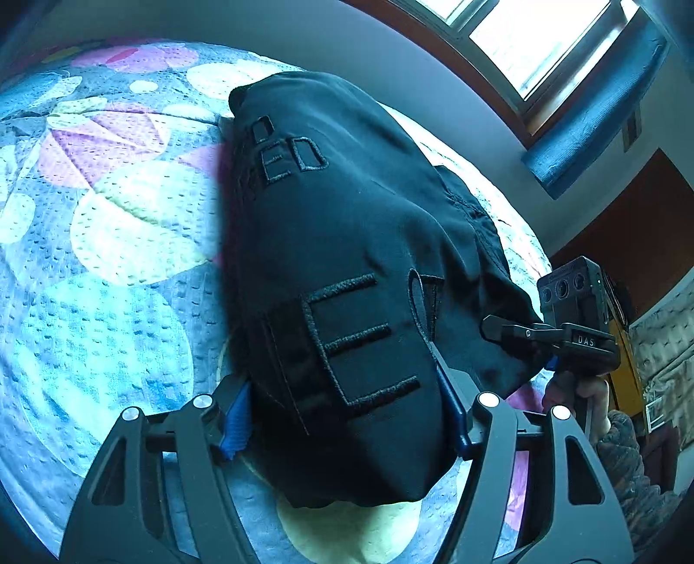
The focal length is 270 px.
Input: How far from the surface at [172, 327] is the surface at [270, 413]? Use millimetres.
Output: approx. 59 mm
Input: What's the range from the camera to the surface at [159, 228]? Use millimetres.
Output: approx. 122 mm
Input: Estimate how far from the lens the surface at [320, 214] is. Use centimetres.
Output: approx. 9.0 cm
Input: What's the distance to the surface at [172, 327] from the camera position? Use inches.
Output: approx. 3.9 in
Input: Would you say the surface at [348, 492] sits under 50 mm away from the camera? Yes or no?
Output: no
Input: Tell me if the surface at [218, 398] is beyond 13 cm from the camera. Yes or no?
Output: no
